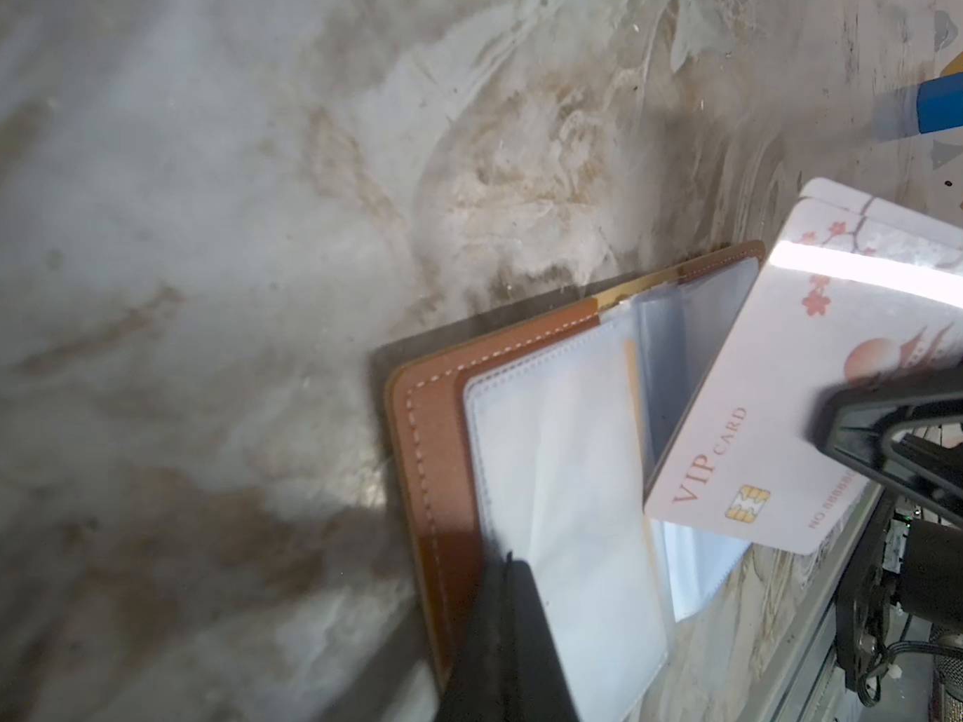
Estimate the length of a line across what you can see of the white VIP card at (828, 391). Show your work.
Real size ≈ 9.0 cm
Opposite edges: (751, 541), (921, 214)
Size in pixels = √((921 - 751)² + (541 - 214)²) = 369 px
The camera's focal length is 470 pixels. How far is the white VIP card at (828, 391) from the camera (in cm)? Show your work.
Depth = focal length · real size / size in pixels = 470 · 9.0 / 369 = 11.5 cm
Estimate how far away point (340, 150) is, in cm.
7.9
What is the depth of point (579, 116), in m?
0.118
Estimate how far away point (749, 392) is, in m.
0.119
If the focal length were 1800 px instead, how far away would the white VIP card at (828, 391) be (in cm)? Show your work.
Depth = focal length · real size / size in pixels = 1800 · 9.0 / 369 = 43.9 cm
